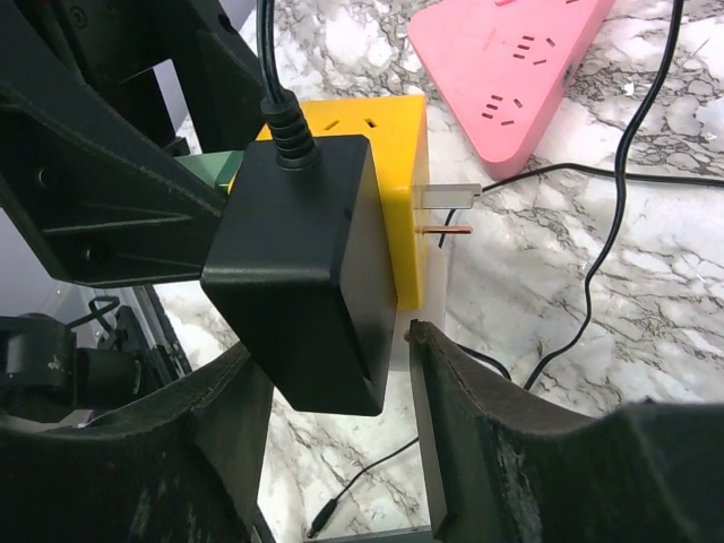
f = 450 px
distance from camera to the surface at (432,264): 18.0 cm
camera depth of the surface at (605,92): 27.6 cm
straight-line distance the surface at (365,166) to the surface at (605,92): 24.7 cm
the surface at (420,252) distance from the surface at (641,206): 17.3 cm
